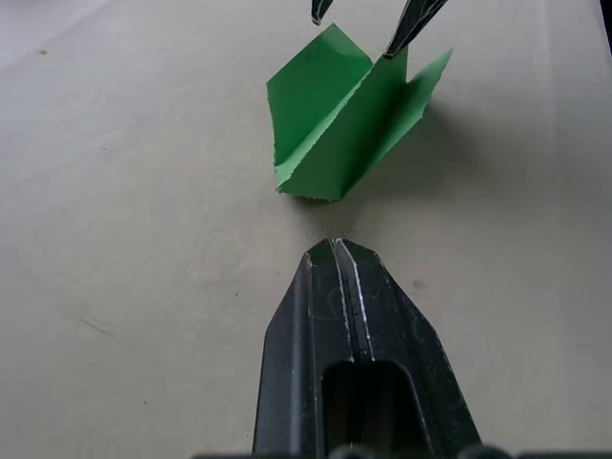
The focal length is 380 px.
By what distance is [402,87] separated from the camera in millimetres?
202

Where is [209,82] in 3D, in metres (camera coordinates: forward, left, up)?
(0.223, 0.057, 0.087)

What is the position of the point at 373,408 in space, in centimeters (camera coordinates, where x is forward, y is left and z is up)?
(6.1, -1.1, -2.9)

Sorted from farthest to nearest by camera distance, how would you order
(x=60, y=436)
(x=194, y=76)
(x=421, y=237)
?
1. (x=194, y=76)
2. (x=421, y=237)
3. (x=60, y=436)

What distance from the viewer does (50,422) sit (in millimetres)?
114

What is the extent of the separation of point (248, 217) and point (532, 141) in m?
0.18

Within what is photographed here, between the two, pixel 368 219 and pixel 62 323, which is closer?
pixel 62 323

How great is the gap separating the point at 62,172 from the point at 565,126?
291 millimetres

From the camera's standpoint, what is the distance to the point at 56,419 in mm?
115

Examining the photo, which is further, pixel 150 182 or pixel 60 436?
pixel 150 182

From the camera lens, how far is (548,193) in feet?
0.66

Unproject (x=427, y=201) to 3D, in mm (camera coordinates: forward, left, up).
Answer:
(186, -60, 14)

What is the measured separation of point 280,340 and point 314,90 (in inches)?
5.98

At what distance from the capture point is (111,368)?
0.12m

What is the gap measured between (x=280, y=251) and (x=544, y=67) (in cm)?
26.1

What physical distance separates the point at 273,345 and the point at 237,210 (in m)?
0.11

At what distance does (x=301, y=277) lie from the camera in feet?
0.25

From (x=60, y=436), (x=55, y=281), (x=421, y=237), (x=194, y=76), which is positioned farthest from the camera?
(x=194, y=76)

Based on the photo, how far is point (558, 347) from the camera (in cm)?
14.7

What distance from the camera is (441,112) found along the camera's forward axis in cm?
23.1

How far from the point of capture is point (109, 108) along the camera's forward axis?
7.90 inches

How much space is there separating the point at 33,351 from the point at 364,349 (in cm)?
12.3
